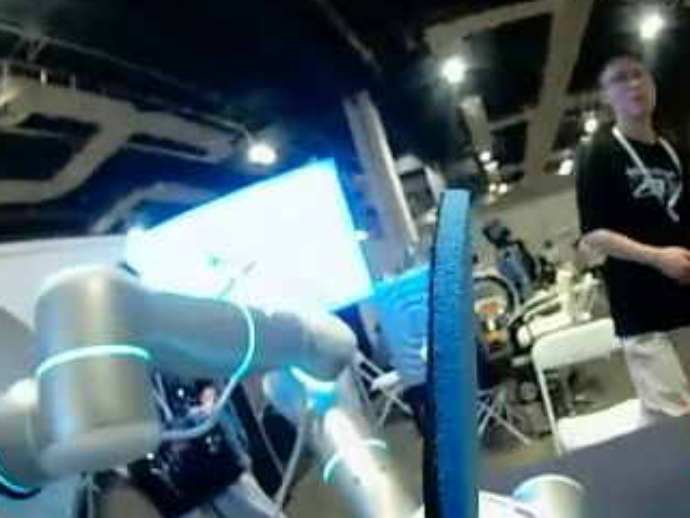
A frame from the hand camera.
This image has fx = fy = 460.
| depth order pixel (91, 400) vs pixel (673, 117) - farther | Pixel (673, 117). |
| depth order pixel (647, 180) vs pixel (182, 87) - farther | Pixel (182, 87). |
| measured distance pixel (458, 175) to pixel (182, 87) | 4.1 m. |
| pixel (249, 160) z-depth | 6.1 m. |
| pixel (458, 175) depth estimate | 6.5 m. |
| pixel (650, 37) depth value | 5.2 m. |
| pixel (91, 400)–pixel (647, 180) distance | 1.5 m. |
